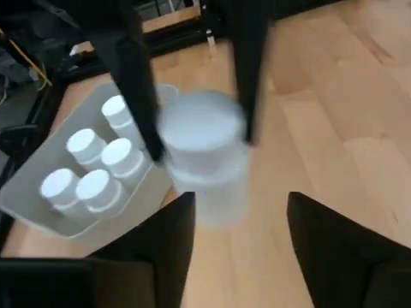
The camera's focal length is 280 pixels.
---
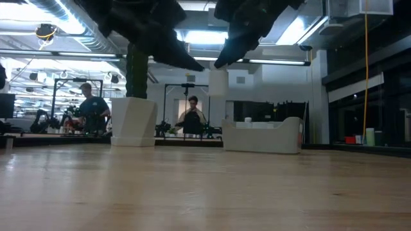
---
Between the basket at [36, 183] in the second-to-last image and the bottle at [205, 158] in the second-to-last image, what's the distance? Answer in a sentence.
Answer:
The straight-line distance between the basket at [36, 183] in the second-to-last image and the bottle at [205, 158] in the second-to-last image is 28.1 centimetres.
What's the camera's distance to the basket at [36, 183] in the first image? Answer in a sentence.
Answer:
From where the picture was taken, the basket at [36, 183] in the first image is about 31.6 centimetres away.
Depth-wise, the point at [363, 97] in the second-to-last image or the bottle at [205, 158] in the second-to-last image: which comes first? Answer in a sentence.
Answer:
Between the point at [363, 97] in the second-to-last image and the bottle at [205, 158] in the second-to-last image, the lens is nearest to the bottle at [205, 158] in the second-to-last image.
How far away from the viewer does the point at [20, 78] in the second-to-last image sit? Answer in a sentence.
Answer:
The camera's distance to the point at [20, 78] in the second-to-last image comes out to 256.0 centimetres.
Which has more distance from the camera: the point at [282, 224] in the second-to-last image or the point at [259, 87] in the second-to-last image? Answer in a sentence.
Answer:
Of the point at [259, 87] in the second-to-last image and the point at [282, 224] in the second-to-last image, the one with the larger depth is the point at [282, 224] in the second-to-last image.
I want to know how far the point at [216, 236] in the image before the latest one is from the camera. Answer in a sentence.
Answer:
The camera sees the point at [216, 236] in the image before the latest one at a depth of 27.8 centimetres.
